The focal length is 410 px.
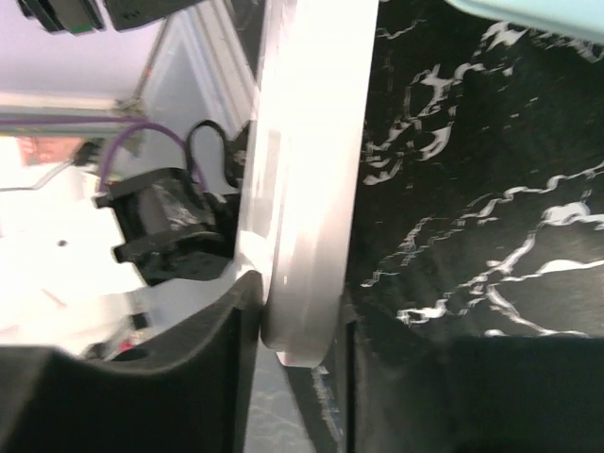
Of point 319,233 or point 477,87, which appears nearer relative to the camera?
point 319,233

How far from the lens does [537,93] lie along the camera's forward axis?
8.44 inches

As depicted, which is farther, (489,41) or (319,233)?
(489,41)

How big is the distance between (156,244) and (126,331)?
55.8 centimetres

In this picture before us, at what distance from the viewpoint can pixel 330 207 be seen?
12.0cm

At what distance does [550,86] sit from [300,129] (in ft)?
0.54

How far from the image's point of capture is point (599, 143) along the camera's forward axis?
0.20m

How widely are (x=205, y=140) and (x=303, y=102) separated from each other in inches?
15.84

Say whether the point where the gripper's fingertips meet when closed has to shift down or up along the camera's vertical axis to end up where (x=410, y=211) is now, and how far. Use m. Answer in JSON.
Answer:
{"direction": "up", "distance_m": 0.029}

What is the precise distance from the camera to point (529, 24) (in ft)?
0.29

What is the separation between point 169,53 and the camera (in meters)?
0.54

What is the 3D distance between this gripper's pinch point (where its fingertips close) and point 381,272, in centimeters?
17.7

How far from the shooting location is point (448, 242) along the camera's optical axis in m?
0.27

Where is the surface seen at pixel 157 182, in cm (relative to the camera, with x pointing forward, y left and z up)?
(31.3, 10.9, 3.3)

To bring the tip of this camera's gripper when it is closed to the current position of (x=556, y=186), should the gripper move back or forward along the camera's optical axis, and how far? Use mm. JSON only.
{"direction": "forward", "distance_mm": 64}

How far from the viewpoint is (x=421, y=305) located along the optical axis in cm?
28.9

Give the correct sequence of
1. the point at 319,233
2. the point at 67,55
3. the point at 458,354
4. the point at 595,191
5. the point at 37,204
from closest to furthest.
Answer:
1. the point at 458,354
2. the point at 319,233
3. the point at 595,191
4. the point at 67,55
5. the point at 37,204

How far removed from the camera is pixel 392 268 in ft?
1.00

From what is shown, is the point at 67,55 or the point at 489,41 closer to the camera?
the point at 489,41

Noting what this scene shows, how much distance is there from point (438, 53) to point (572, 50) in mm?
77

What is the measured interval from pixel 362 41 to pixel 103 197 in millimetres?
248

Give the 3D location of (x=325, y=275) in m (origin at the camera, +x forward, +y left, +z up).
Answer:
(0.121, -0.007, -0.014)

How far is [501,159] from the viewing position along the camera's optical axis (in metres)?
0.23

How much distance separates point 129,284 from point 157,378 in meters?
0.28

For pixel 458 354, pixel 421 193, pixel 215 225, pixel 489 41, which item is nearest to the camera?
pixel 458 354

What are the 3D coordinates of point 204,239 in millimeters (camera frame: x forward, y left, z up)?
(307, 72, -10)

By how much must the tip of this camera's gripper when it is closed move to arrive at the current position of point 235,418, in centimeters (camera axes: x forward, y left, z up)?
(-4.0, 1.6, -3.2)
